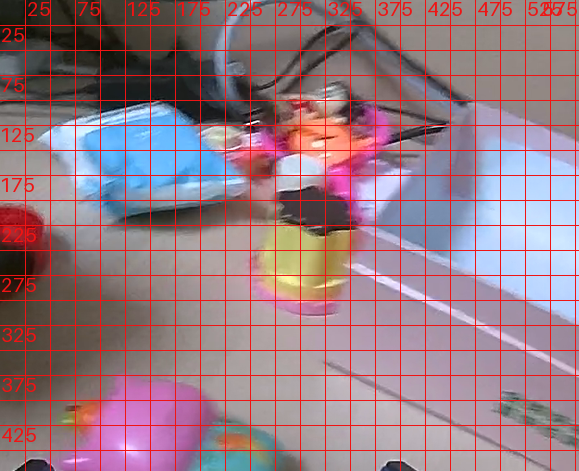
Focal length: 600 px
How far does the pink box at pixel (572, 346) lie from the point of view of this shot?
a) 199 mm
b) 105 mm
a
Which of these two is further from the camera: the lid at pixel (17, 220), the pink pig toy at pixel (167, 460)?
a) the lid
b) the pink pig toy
a
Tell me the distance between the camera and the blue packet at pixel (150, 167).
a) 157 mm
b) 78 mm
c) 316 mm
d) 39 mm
c
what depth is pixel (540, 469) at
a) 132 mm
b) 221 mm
b
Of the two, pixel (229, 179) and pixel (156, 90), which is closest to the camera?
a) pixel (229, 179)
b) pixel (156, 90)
a
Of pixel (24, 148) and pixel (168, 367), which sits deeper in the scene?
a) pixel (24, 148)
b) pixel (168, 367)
a
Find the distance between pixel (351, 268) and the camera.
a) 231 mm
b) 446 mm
a
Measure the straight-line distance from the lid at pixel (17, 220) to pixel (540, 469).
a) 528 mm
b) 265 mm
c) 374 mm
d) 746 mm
b
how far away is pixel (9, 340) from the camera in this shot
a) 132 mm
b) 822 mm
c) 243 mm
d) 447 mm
c
